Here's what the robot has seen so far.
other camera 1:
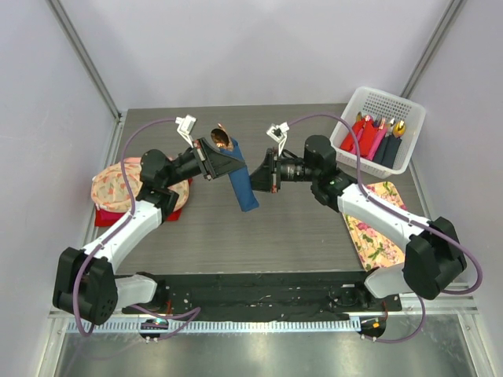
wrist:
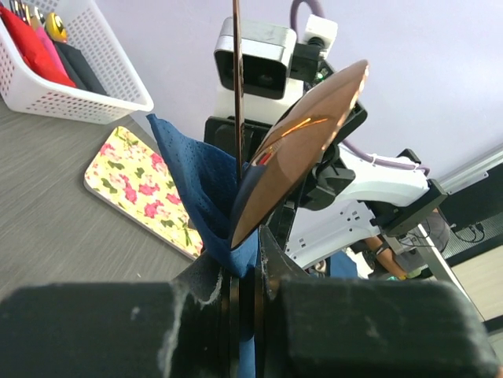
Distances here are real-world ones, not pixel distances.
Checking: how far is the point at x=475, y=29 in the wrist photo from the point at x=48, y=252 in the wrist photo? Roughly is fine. The actual distance between the point at x=475, y=29 in the wrist photo and the point at x=48, y=252 in the wrist photo is close to 0.89 m.
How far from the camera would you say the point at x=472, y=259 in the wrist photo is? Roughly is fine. The point at x=472, y=259 in the wrist photo is at a depth of 3.65 m.
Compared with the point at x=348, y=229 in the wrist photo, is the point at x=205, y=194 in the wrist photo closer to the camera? Yes
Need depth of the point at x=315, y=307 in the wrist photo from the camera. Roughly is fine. Looking through the camera, the point at x=315, y=307 in the wrist photo is about 0.03 m away.
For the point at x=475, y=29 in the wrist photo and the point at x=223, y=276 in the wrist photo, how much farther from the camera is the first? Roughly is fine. Relative to the point at x=223, y=276 in the wrist photo, the point at x=475, y=29 in the wrist photo is further back by 0.56 m.
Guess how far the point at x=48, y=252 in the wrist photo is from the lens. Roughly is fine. The point at x=48, y=252 in the wrist photo appears at a camera distance of 0.40 m.
